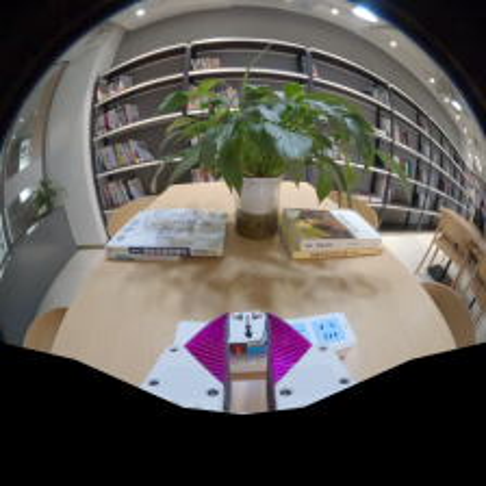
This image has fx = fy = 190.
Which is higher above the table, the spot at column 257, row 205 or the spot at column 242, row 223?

The spot at column 257, row 205.

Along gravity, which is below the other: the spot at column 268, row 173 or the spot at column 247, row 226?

The spot at column 247, row 226.

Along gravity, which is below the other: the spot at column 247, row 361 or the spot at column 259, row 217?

The spot at column 247, row 361.

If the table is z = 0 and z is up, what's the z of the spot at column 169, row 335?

0.000m.

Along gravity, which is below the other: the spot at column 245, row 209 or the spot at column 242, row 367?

The spot at column 242, row 367.

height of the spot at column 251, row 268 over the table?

0.000m.

